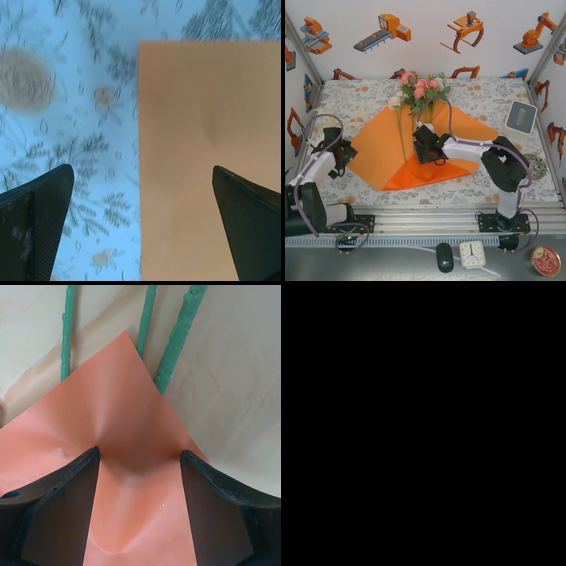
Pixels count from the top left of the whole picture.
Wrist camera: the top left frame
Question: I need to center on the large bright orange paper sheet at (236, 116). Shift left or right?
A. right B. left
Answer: A

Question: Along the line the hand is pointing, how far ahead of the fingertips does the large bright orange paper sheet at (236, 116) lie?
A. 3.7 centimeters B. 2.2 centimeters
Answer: A

